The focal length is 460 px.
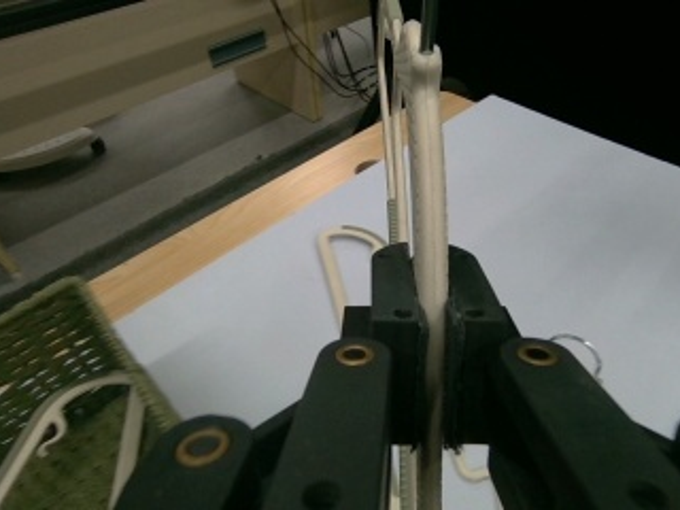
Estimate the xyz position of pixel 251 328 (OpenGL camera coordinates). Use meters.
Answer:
(-0.081, -0.068, -0.437)

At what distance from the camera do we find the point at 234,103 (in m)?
2.02

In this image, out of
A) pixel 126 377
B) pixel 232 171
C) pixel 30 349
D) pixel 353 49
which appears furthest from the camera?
pixel 353 49

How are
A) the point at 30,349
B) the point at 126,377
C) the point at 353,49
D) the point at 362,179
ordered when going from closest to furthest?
1. the point at 30,349
2. the point at 126,377
3. the point at 362,179
4. the point at 353,49

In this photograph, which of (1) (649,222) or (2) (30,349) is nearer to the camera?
(2) (30,349)

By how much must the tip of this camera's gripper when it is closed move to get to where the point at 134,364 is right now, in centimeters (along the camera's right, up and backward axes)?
(-13.9, -5.8, -17.0)

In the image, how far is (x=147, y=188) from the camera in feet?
5.37

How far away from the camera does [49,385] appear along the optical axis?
0.36m

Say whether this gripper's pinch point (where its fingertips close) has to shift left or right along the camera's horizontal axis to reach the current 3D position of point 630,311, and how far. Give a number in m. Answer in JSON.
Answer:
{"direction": "right", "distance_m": 0.253}

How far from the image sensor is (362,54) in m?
2.00

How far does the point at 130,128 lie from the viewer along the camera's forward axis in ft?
6.34

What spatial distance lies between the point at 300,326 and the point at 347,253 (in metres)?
0.10

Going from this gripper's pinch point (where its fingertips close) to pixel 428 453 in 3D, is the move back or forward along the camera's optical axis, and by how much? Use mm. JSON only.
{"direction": "back", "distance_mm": 26}

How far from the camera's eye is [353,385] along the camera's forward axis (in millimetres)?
66

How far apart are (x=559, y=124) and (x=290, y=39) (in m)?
1.22

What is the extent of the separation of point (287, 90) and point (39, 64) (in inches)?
34.46

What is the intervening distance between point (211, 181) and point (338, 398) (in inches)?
65.21

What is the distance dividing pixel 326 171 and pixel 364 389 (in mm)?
582

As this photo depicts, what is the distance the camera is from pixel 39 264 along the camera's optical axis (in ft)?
4.65

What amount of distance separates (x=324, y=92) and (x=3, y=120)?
1087mm

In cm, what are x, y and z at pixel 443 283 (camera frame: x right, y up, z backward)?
(1.9, -0.5, -8.5)

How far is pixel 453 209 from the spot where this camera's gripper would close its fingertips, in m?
0.44

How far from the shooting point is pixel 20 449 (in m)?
0.32

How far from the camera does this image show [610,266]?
449mm

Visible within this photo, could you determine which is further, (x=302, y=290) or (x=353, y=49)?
(x=353, y=49)

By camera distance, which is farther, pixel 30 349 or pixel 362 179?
pixel 362 179

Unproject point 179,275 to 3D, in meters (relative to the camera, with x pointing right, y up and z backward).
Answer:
(-0.175, -0.022, -0.518)
